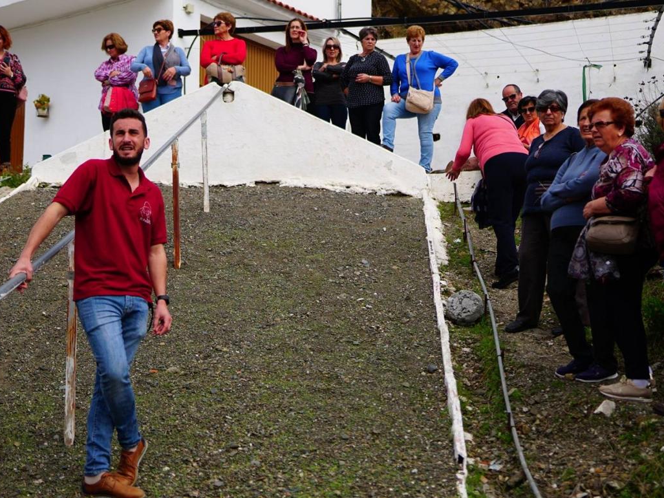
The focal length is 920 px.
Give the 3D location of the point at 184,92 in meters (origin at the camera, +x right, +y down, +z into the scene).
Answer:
(-1.97, -2.10, 12.29)

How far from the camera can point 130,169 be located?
14.4ft

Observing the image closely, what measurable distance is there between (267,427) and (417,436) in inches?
32.2

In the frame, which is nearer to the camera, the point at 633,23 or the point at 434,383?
the point at 434,383

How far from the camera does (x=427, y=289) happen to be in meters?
7.05

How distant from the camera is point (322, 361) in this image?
582 cm

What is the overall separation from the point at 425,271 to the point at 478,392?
6.17 feet

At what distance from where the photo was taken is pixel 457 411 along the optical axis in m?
5.16

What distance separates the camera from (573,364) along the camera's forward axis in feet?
18.3

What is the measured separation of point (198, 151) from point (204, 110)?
209 centimetres

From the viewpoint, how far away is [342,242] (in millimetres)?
8025

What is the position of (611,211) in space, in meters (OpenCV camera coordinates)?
(1.52, -0.20, 5.01)

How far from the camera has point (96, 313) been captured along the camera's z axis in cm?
413

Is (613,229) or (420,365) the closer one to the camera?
(613,229)

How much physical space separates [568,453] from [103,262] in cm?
260

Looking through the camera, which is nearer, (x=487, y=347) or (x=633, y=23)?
(x=487, y=347)

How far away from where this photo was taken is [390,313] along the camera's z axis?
6.60 m

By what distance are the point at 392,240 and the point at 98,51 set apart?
24.5 feet

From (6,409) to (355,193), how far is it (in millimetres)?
5146

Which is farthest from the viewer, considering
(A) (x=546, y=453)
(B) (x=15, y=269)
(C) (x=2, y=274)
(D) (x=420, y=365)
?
(C) (x=2, y=274)

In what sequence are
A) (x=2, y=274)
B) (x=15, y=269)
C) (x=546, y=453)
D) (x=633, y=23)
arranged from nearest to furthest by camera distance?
1. (x=15, y=269)
2. (x=546, y=453)
3. (x=2, y=274)
4. (x=633, y=23)

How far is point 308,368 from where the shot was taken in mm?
5706

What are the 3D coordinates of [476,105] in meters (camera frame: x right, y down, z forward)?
(1.21, -1.19, 7.67)
